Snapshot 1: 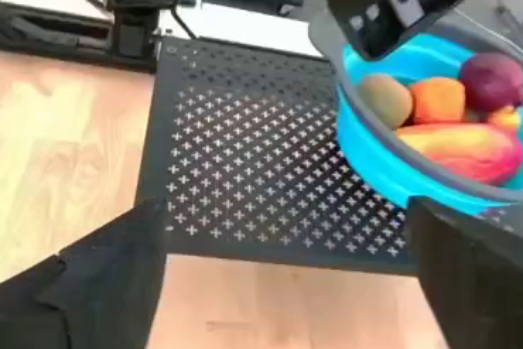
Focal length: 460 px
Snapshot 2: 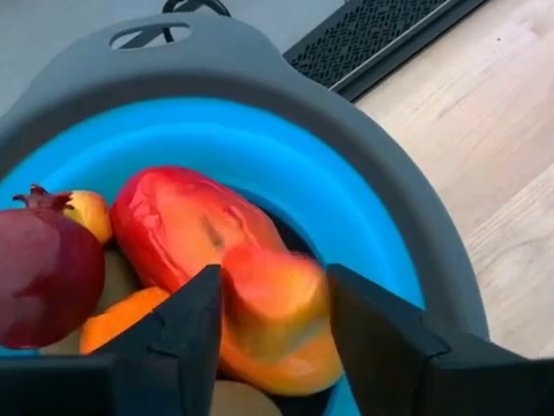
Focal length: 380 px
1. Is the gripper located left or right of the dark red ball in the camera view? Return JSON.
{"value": "right"}
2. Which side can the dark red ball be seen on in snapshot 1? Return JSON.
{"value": "right"}
